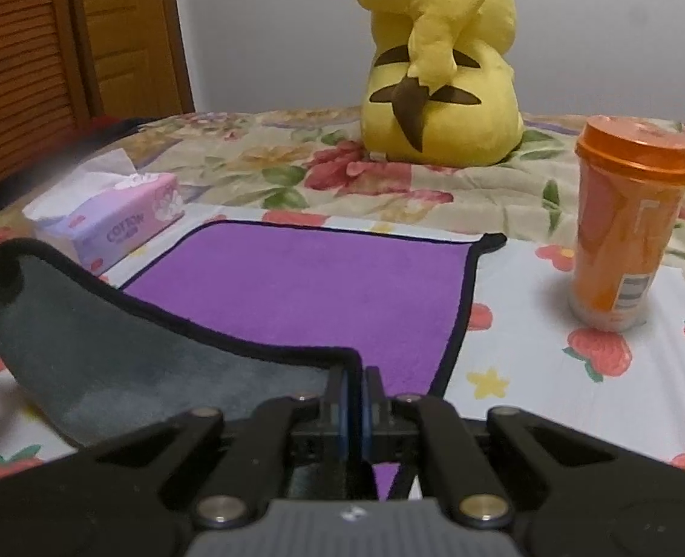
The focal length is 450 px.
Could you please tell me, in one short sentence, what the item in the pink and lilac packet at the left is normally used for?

It holds tissues, which are normally used for wiping hands, faces or small spills.

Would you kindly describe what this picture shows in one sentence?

A dark gripper reaches toward a purple cloth with black edging, one part of it lifted to show a grey underside, on a flower-patterned surface with a tissue pack, a lidded cup and a yellow plush toy around it.

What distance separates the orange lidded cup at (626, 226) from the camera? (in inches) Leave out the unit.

8.9

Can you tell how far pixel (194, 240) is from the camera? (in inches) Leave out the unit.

17.2

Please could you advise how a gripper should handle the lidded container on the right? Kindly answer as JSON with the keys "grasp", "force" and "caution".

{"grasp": "hold it around the sides of the body, below the lid", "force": "gentle but secure", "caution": "keep it upright and avoid lifting it by the lid, in case there is something inside"}

